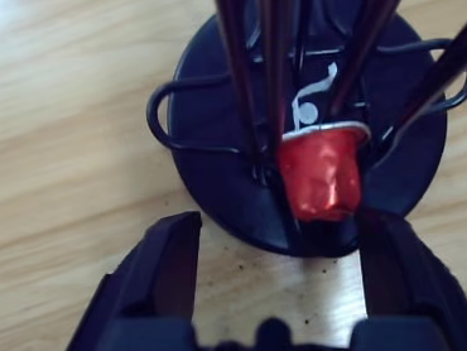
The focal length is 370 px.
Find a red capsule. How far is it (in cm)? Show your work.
Location: (321, 174)
Edge pixels: (323, 124), (323, 220)
Size in the image = 220 − 124 = 96 px
Real size ≈ 2.9 cm
Distance from the camera = focal length × real size ÷ size in the image = 370 × 2.9 ÷ 96 = 11.2 cm
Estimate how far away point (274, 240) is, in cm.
14.6
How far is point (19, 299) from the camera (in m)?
0.150
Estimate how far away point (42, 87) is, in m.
0.155
